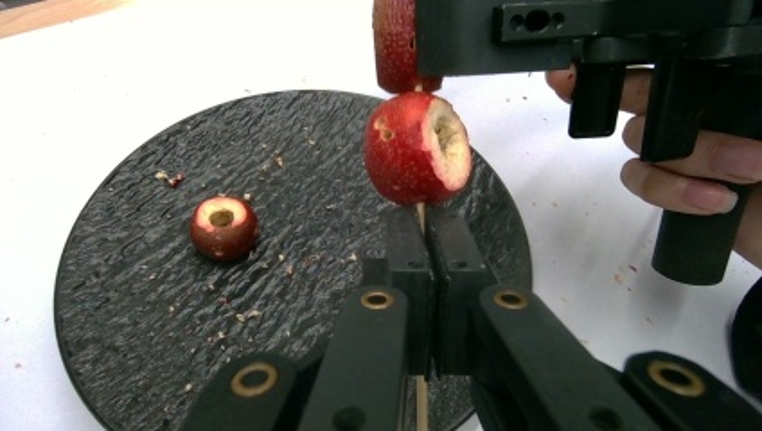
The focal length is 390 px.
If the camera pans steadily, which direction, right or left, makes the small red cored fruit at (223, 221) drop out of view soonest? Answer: right
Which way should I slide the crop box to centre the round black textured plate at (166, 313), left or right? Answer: left
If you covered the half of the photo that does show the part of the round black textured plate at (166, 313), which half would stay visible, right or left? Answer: right
